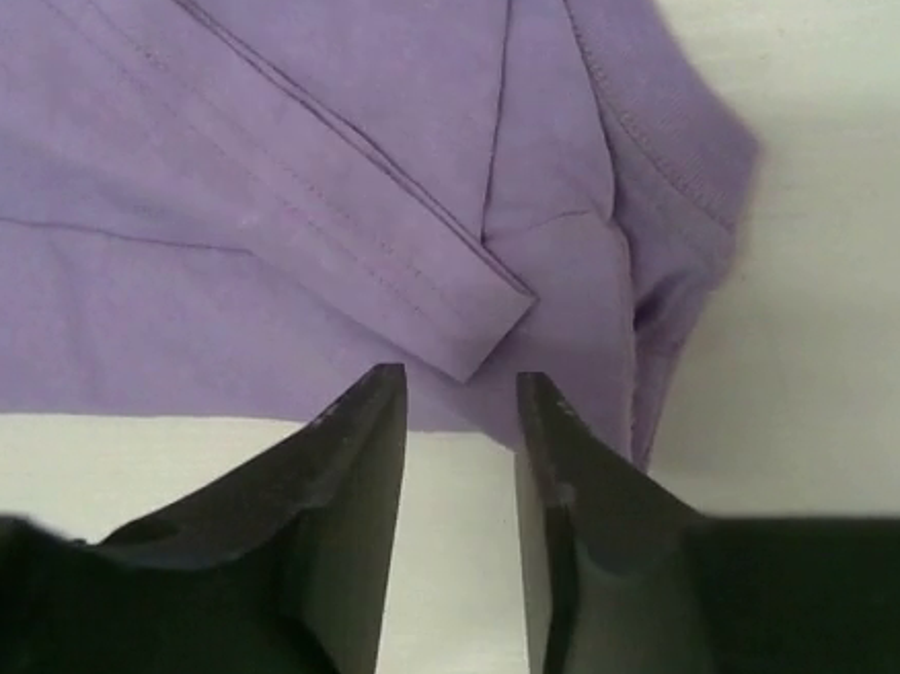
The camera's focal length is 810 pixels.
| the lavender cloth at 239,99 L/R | Left. |
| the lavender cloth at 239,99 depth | 19.0 cm. |
